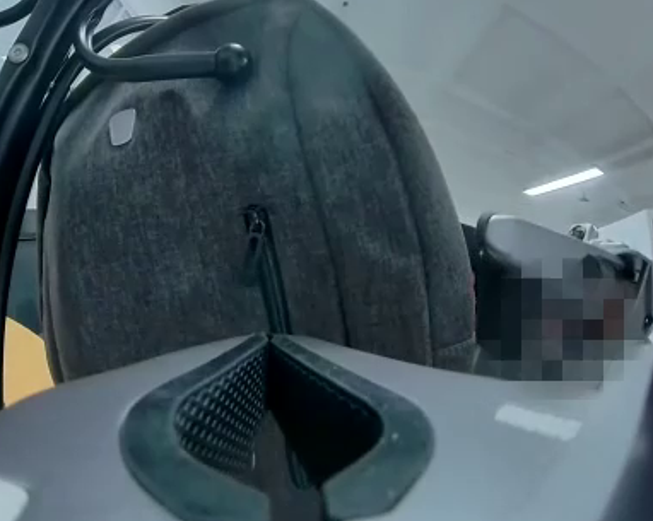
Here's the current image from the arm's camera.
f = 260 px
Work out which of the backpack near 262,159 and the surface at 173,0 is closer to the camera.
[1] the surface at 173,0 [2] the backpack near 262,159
2
